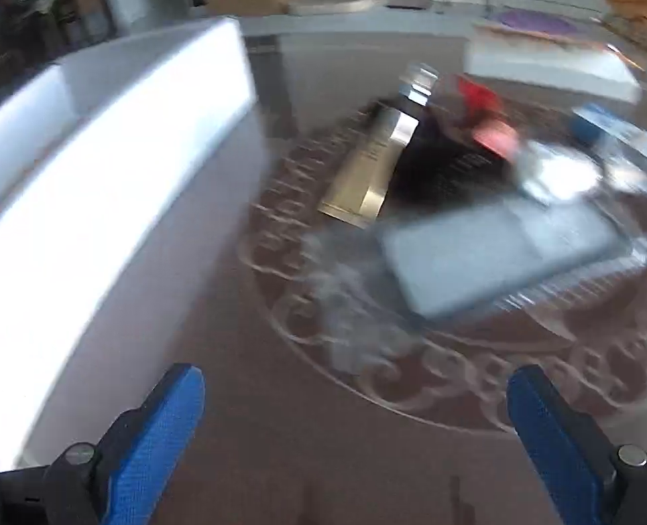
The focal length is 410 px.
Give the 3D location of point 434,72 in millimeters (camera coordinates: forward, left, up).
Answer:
(406, -119, 208)

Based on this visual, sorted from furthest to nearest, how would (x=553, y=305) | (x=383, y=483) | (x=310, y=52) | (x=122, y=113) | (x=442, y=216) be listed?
(x=310, y=52)
(x=122, y=113)
(x=442, y=216)
(x=553, y=305)
(x=383, y=483)

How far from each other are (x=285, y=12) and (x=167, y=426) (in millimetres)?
3021

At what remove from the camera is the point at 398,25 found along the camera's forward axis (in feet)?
6.65

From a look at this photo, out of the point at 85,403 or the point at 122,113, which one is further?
the point at 122,113

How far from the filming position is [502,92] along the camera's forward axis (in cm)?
36.4

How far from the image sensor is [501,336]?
7.76 inches

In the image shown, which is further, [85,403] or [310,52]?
[310,52]

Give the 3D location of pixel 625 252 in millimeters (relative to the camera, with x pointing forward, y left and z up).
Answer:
(214, -193, 6)

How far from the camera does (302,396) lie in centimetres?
19.5

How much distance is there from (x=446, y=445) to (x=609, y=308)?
0.12 m

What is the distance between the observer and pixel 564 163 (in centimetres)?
21.6

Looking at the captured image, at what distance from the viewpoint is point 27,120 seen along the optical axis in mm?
418

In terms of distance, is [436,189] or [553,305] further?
[436,189]

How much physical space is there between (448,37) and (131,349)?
519 mm

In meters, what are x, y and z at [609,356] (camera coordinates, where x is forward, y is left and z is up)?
(0.175, -0.149, -0.050)

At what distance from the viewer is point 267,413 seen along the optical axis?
0.626 feet

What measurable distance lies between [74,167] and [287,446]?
22.0 cm

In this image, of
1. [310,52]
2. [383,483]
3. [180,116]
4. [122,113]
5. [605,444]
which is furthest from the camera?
[310,52]

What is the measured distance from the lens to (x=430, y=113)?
0.921 feet

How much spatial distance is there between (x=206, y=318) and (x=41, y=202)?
13.2cm

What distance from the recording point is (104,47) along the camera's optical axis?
39.4cm

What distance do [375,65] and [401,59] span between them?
1.35 inches
